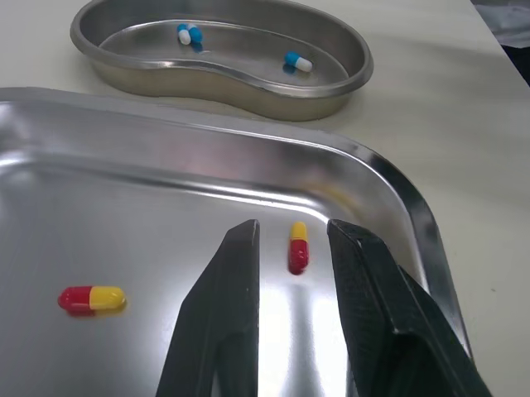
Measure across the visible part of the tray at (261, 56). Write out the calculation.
Actual size ~ 17.0 cm
Edge pixels: (72, 23), (370, 75)
Size in the image = sqrt((370 - 72)**2 + (75 - 23)**2) = 303 px
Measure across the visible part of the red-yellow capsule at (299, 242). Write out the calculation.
Actual size ~ 2.2 cm
Edge pixels: (298, 274), (300, 222)
Size in the image = sqrt((300 - 298)**2 + (274 - 222)**2) = 52 px
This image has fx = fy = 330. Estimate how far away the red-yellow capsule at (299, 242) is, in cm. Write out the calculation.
Distance = focal length * actual size / size in the image = 330 * 2.2 / 52 = 14.0 cm
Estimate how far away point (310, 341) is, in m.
0.11
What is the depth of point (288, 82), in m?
0.21
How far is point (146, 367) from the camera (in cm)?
10.2
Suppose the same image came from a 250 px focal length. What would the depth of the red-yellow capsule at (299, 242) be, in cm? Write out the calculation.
Distance = focal length * actual size / size in the image = 250 * 2.2 / 52 = 10.6 cm
